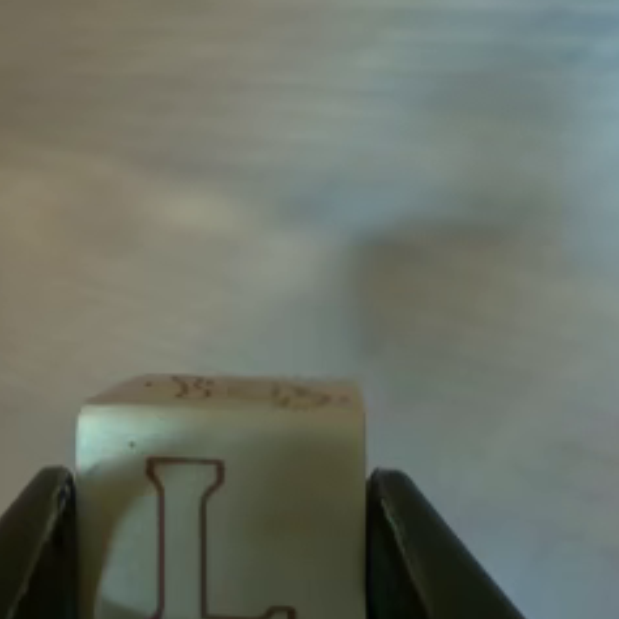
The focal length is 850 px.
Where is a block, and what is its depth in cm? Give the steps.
Location: (218, 458)
Opposite edges: (79, 530), (364, 530)
Size in pixels = 364 - 79 = 285 px
Physical size ~ 2.8 cm
Distance = focal length * physical size / size in pixels = 850 * 2.8 / 285 = 8.4 cm
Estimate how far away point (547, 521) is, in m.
0.187
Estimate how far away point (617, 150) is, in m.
0.179
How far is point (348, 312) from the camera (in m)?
0.199
